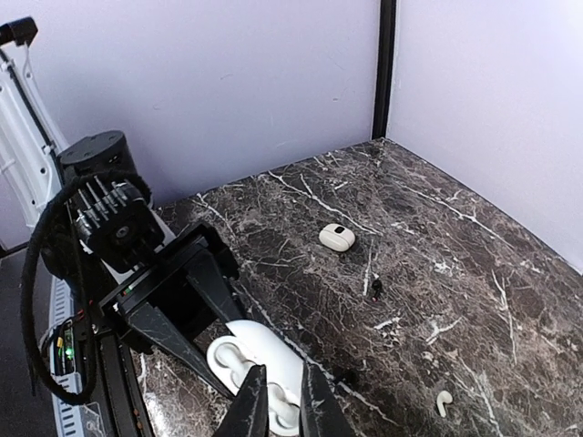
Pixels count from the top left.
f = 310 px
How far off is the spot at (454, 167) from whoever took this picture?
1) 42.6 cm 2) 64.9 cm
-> 2
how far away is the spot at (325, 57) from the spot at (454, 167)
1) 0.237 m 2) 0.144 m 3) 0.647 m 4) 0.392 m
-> 4
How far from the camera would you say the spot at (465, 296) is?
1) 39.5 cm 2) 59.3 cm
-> 1
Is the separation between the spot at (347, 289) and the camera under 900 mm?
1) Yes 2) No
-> 1
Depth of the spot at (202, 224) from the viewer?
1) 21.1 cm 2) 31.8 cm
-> 1
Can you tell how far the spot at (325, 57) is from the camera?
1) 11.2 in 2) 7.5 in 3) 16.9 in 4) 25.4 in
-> 4
